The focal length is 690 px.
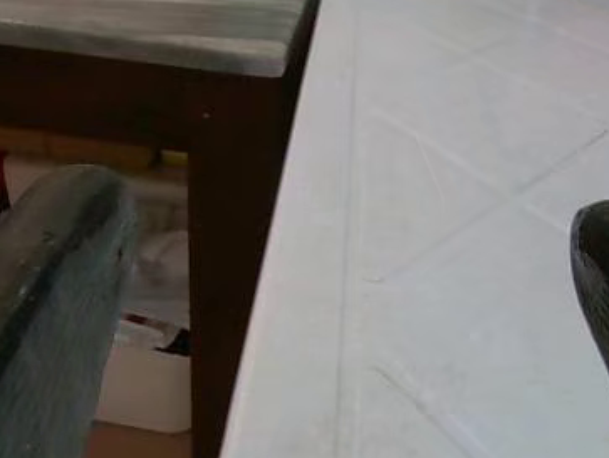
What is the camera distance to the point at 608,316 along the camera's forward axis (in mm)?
92

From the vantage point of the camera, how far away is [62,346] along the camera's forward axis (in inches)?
2.92

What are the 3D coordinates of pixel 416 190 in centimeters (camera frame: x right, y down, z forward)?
(4.7, -1.6, 27.9)

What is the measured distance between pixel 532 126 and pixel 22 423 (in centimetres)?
31.6

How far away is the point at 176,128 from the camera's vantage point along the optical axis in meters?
0.432

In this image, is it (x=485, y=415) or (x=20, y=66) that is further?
(x=20, y=66)

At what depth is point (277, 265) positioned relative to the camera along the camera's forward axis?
0.232 metres

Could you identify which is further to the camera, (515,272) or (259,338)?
(515,272)

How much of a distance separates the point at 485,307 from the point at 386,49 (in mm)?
232

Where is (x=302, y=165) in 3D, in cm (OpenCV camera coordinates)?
(-0.1, -2.7, 28.8)

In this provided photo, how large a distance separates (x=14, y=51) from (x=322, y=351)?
0.309 meters

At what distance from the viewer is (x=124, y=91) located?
0.416 m

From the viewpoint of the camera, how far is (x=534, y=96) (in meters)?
0.372

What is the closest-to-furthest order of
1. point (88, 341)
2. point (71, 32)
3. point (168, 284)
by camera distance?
point (88, 341) → point (71, 32) → point (168, 284)

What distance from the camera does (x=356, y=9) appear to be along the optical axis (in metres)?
0.472

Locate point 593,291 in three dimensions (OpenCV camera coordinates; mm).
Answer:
(41, 9, 96)

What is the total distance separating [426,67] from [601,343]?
0.318 m

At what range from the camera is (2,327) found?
0.209ft

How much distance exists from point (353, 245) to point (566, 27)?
33.2 cm

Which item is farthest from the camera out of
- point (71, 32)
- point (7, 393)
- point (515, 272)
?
point (71, 32)

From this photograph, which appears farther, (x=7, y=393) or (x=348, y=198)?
(x=348, y=198)

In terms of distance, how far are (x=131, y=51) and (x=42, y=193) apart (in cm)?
33.0

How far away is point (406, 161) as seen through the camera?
11.73 inches
